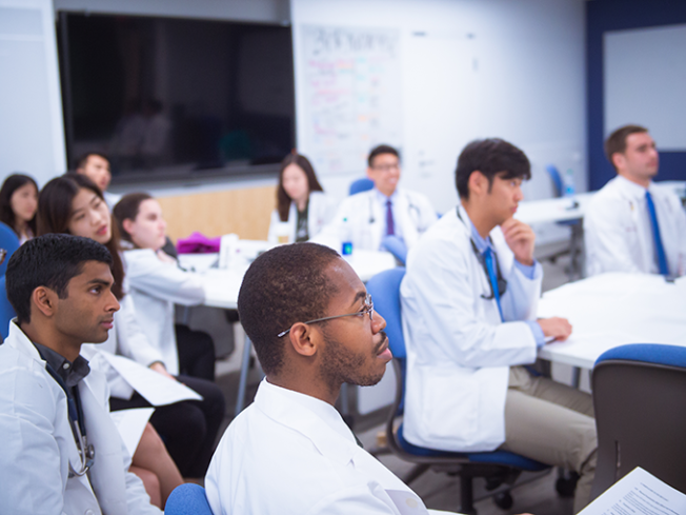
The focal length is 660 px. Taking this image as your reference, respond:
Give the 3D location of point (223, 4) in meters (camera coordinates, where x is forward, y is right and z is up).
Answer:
(5.65, -1.02, 2.15)

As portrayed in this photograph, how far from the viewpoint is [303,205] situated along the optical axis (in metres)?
4.62

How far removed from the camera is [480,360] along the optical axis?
2044 mm

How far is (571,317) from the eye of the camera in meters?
2.42

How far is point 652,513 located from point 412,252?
1142 mm

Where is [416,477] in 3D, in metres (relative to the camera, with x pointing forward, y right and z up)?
(2.58, 0.28, -0.85)

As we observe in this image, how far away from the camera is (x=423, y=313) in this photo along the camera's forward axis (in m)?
2.09

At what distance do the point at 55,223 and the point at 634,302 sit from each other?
2203 millimetres

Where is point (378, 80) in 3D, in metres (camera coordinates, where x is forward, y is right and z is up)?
(6.61, 0.35, 1.76)

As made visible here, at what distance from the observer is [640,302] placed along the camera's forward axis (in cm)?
260

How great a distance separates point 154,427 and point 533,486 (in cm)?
146

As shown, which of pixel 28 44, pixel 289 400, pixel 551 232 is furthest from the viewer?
pixel 551 232

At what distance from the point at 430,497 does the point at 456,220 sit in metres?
1.09

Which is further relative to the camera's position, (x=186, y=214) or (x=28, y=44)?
(x=186, y=214)

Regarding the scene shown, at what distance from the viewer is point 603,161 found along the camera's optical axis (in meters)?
9.10

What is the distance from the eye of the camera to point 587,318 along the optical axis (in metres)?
2.40

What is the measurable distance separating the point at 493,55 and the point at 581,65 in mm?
1963

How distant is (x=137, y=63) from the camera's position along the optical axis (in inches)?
200

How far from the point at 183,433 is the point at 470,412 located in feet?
3.13

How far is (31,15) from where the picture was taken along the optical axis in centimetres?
451

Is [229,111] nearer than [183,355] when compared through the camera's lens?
No

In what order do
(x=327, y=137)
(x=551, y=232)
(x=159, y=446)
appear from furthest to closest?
1. (x=551, y=232)
2. (x=327, y=137)
3. (x=159, y=446)

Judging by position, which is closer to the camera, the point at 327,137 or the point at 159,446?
the point at 159,446
